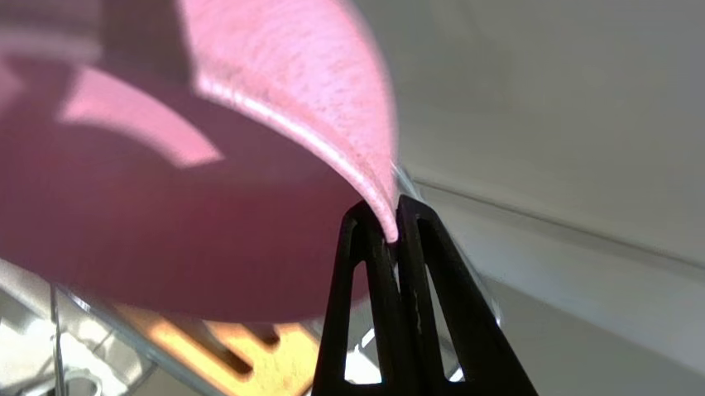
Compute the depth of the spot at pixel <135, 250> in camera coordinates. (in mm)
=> 172 millimetres.
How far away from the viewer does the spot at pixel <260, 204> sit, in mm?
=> 180 millimetres.
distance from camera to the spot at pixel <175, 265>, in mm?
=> 175 millimetres.
